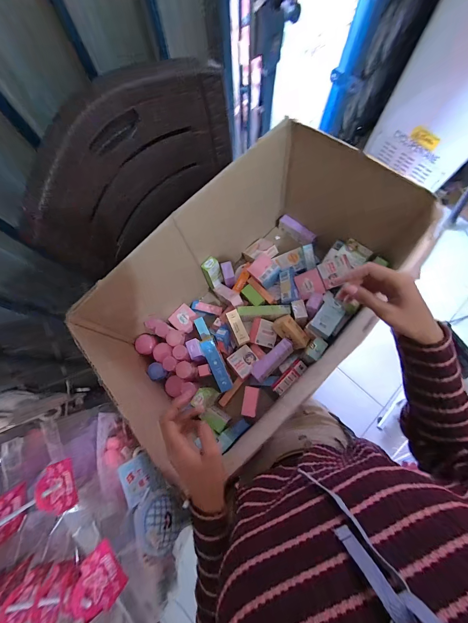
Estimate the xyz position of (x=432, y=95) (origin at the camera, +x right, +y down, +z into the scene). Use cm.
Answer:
(82.9, -90.4, 108.7)

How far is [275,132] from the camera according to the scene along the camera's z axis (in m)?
0.483

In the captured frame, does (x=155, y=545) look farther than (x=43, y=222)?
No

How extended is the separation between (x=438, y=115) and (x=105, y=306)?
152.7 centimetres

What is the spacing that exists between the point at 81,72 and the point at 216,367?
0.569 metres

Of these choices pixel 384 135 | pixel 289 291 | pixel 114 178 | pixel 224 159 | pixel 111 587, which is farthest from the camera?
pixel 384 135

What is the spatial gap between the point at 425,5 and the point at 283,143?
47.15 inches

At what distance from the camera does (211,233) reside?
581mm

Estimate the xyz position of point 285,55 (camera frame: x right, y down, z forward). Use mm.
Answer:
(351, -1753, 1784)

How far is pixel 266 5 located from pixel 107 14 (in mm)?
329

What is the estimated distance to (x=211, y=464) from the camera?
286mm

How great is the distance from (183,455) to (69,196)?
14.99 inches

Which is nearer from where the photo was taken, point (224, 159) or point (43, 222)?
point (43, 222)

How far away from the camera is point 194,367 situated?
0.570 metres

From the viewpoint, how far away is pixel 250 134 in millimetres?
814

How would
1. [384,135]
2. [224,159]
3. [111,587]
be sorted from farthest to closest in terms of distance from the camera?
[384,135]
[224,159]
[111,587]

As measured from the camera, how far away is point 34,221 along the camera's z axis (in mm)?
345

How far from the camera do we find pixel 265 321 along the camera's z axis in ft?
2.021

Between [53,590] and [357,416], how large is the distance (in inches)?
49.12

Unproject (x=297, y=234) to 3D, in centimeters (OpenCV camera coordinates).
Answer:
(17.7, -21.3, 72.5)

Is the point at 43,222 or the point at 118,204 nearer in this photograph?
the point at 43,222

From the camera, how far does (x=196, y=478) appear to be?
27.8cm

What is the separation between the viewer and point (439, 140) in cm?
116.7
